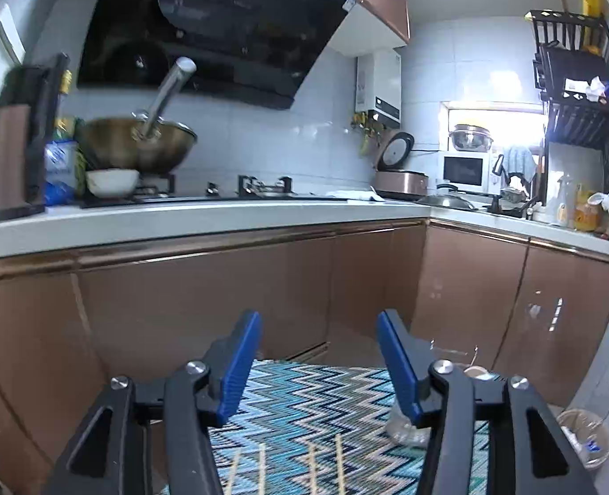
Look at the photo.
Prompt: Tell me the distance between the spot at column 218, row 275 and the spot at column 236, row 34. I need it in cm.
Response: 78.2 cm

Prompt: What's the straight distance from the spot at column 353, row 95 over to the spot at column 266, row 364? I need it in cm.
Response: 148.2 cm

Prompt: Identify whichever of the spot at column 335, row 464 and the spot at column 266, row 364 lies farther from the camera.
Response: the spot at column 266, row 364

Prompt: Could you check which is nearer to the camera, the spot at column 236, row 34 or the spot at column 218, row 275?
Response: the spot at column 218, row 275

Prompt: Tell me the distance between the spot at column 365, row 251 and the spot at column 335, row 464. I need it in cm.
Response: 58.3 cm

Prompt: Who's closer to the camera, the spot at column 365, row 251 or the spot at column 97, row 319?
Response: the spot at column 97, row 319

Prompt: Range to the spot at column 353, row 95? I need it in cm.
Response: 141.2 cm

